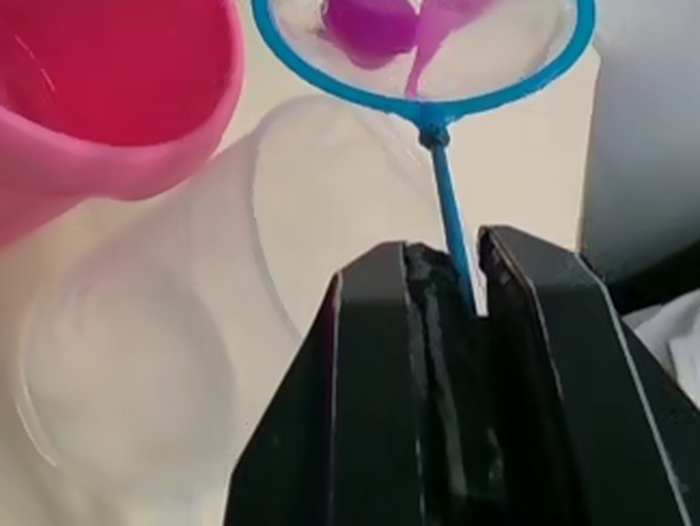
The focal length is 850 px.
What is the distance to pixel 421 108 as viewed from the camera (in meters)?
0.171

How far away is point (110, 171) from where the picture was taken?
0.205 meters

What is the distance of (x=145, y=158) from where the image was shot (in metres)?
0.211

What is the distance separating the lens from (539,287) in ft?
0.242

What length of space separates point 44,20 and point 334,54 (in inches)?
5.02

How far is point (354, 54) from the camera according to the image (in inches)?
7.10

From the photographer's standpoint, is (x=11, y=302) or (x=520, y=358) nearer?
(x=520, y=358)

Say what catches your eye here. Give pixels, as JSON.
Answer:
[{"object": "small blue-rimmed hoop net", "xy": [423, 7]}, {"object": "clear plastic measuring cup", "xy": [205, 313]}]

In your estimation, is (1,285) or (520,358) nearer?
(520,358)

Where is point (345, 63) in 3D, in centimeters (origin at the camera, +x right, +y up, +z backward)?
(-0.1, 4.3, -17.9)

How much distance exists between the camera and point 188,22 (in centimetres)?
24.2

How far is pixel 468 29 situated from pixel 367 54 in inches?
0.93

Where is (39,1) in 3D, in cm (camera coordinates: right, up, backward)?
(-9.6, 8.1, -25.8)

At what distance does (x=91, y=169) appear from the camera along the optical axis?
0.201 m

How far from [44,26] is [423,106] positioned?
5.94 inches

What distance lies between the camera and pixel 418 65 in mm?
179

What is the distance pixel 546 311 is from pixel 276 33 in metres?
0.127
